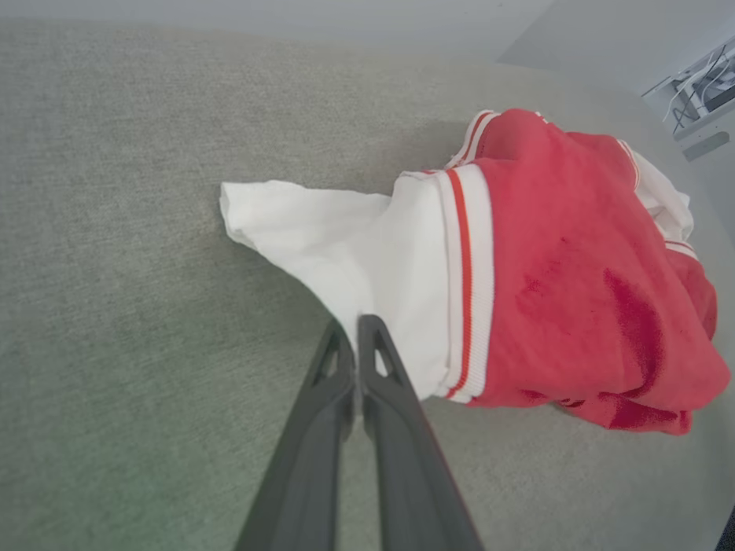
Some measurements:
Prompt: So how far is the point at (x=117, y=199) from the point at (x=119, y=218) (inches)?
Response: 0.4 in

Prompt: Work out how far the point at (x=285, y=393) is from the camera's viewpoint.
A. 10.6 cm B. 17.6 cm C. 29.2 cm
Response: B.

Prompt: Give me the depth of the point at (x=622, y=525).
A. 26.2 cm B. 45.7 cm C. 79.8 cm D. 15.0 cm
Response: A.

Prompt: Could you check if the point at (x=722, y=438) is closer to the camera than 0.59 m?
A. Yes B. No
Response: A.

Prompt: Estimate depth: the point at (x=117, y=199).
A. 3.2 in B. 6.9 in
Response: B.

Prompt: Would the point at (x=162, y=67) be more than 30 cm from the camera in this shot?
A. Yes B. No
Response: B.

